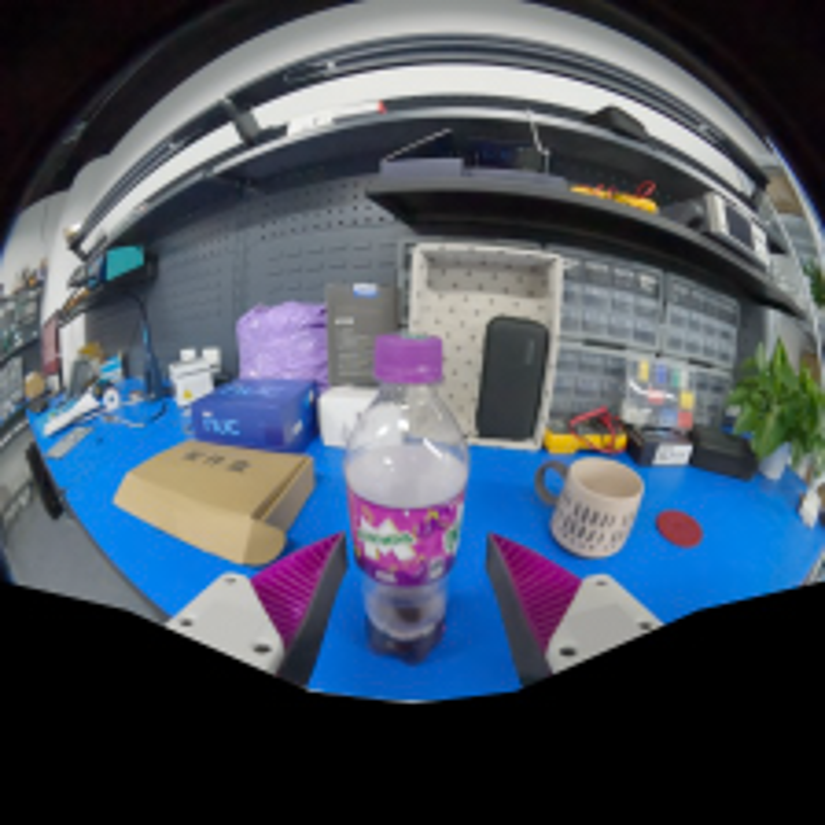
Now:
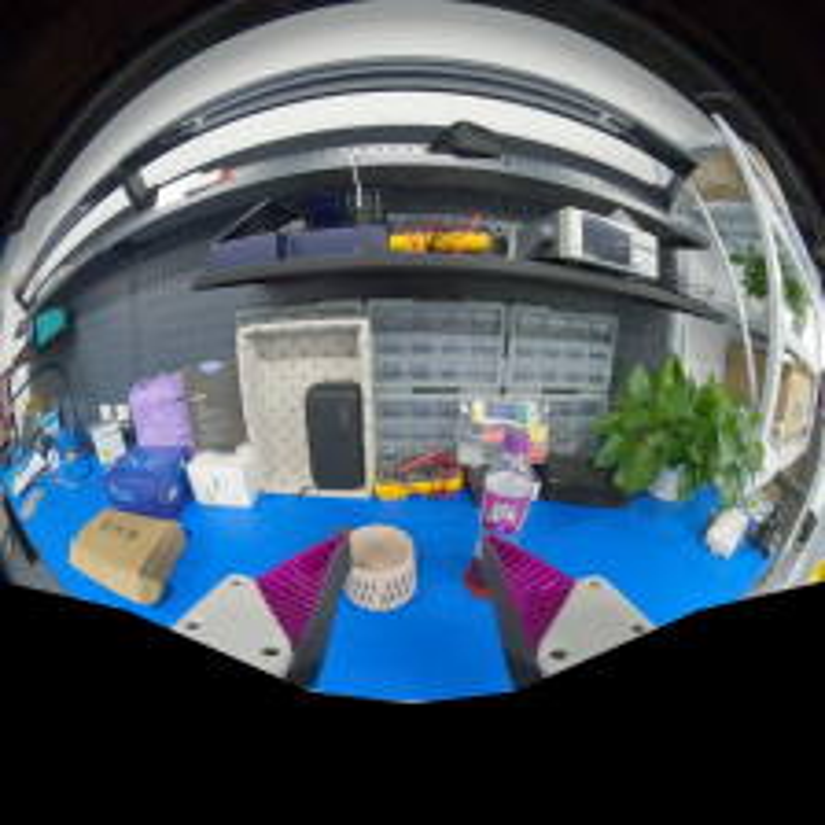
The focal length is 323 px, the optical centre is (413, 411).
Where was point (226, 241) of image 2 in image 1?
[400, 160]
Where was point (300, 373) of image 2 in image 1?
[472, 308]
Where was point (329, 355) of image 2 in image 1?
[507, 292]
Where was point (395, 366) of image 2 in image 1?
[569, 314]
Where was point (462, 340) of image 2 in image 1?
[628, 299]
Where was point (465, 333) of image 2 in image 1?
[632, 292]
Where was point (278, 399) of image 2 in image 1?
[442, 334]
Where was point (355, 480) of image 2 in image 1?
[525, 430]
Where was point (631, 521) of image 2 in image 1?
[754, 490]
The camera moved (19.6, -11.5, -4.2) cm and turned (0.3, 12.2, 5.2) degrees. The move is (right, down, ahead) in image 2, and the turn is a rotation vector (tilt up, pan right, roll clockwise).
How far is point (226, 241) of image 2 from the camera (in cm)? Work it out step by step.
In image 1: (400, 160)
Lens distortion: too large to triangulate
Depth ≈ 48.9 cm
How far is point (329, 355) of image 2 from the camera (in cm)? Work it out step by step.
In image 1: (507, 292)
Lens distortion: too large to triangulate
Depth ≈ 61.1 cm
